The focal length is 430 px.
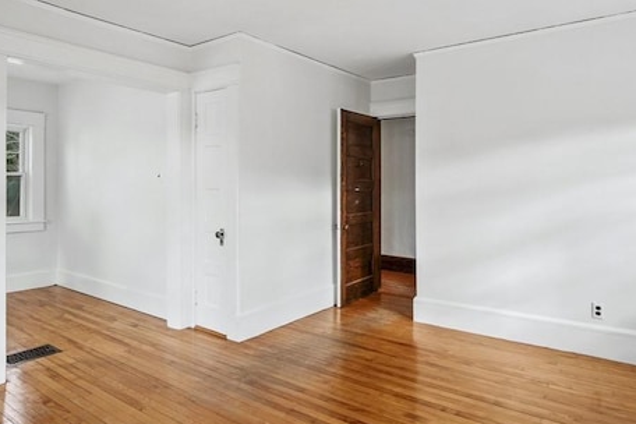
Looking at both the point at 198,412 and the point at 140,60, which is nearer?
the point at 198,412

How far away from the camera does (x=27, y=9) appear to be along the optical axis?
3.17 m

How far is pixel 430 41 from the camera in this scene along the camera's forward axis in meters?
3.95

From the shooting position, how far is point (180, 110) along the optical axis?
4206 millimetres

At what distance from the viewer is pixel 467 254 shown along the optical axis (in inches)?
162

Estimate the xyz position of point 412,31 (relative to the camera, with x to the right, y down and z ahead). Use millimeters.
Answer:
(838, -1606, 3698)

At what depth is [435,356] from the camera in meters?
3.56

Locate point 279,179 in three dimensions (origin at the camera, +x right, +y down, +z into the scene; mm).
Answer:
(-379, -338, 4351)

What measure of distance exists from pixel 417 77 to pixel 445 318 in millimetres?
2443

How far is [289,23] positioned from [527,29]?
2.09m

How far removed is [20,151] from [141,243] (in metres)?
2.53

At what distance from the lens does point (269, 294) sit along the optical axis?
4.27m

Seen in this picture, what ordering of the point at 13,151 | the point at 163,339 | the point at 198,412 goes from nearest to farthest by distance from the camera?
the point at 198,412 → the point at 163,339 → the point at 13,151

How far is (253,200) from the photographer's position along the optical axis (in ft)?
13.3

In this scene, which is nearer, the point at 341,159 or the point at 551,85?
the point at 551,85

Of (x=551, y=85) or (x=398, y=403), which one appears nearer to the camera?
(x=398, y=403)

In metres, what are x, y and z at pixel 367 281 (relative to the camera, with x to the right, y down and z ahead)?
(0.63, 0.86, 5.49)

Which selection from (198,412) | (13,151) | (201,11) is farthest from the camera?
(13,151)

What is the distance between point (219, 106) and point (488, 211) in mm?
2723

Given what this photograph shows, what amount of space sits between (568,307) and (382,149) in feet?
13.6

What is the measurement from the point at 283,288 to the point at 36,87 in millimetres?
4425

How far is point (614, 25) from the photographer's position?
3.30 meters

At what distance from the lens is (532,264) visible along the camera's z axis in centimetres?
378
